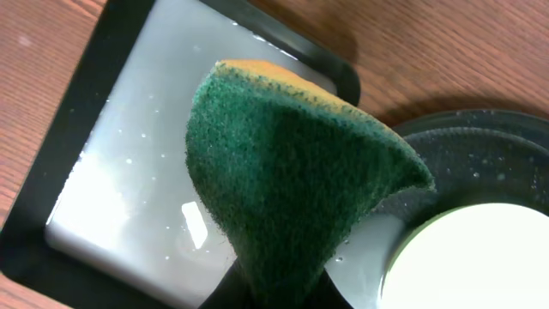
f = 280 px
how far is it the spot at pixel 116,234 to the green scouring sponge at pixel 292,163
Report lengths in cm. Answer: 25.4
Which would the camera see as farther away: the green scouring sponge at pixel 292,163 or the grey rectangular tray at pixel 129,154? Answer: grey rectangular tray
Estimate the true distance between the spot at pixel 347,249 and the grey rectangular tray at pixel 129,154. Report lengths in cm. Answer: 21.4
Find the depth of the spot at pixel 62,293. Report lengths in cm. Answer: 22.9
Quick one: the spot at pixel 205,160 nearer the lens than the spot at pixel 347,249? (Y/N) Answer: Y.
